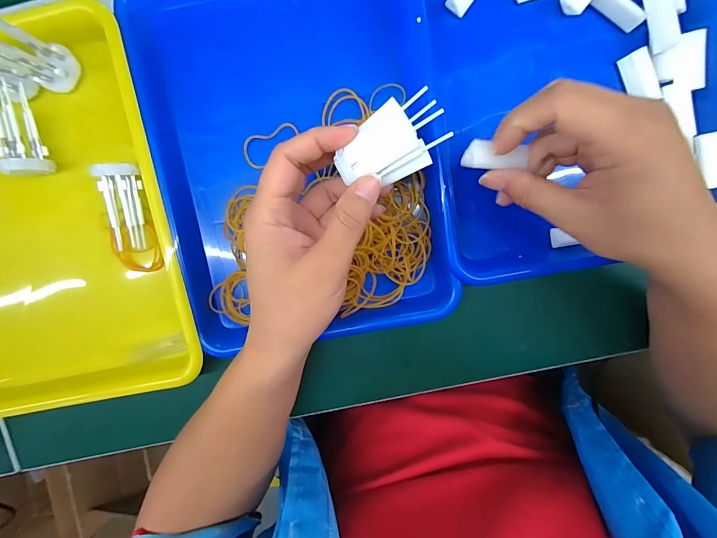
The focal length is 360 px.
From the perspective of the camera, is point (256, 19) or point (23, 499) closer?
point (256, 19)

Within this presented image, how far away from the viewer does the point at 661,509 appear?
0.23 m

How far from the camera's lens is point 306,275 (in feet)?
0.73

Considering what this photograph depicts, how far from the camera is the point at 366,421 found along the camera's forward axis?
0.40 meters

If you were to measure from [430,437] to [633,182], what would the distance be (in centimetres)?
26.6

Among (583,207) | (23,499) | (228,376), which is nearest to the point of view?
(583,207)

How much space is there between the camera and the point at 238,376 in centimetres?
26.9

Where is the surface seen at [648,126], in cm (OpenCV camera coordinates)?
(15.2, -7.5, 18.6)

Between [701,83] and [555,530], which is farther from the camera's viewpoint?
[701,83]

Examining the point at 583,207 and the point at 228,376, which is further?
the point at 228,376

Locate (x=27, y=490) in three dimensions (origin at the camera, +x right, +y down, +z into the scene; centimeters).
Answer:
(-73.5, 49.2, 79.1)

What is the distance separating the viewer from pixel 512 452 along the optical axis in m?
0.31

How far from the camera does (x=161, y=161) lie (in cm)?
30.8

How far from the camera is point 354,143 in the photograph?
0.776ft

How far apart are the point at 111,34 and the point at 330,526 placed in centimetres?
42.7

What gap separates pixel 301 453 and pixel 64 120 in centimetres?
37.2

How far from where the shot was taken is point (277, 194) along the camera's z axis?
9.09 inches

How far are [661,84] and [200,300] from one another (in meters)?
0.45

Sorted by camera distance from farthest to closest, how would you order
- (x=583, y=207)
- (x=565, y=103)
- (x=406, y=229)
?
(x=406, y=229)
(x=583, y=207)
(x=565, y=103)

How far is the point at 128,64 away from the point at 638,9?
0.42 meters

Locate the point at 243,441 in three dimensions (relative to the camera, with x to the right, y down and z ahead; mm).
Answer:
(-92, 137, 283)

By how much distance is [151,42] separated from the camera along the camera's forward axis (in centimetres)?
30.4

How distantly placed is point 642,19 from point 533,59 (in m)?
0.08
